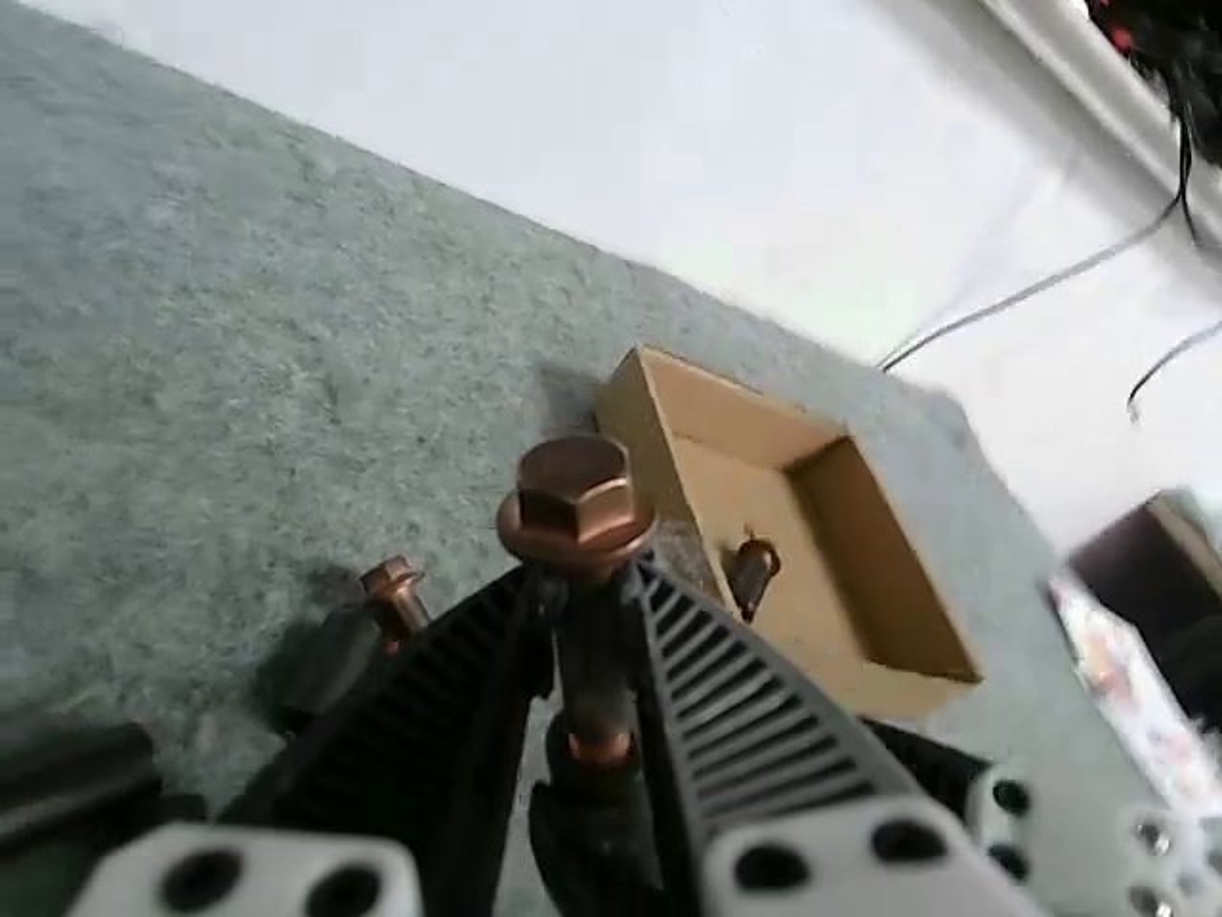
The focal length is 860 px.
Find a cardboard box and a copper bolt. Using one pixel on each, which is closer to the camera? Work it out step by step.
Cardboard box: at (732, 459), depth ~ 44.8 cm
Copper bolt: at (575, 516), depth ~ 10.8 cm
Comparison: 10.8 < 44.8
Answer: copper bolt
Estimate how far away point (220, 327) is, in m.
0.283
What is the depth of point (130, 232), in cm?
28.7
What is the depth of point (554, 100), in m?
0.449
